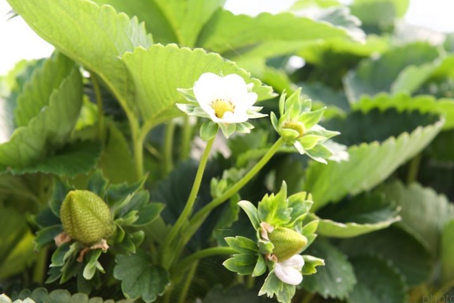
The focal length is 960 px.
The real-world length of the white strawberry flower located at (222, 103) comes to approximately 28 millimetres.
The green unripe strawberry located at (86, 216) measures 15 millimetres across.
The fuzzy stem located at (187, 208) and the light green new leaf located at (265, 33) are 105 millimetres apart.
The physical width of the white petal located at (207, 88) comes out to 10 millimetres.
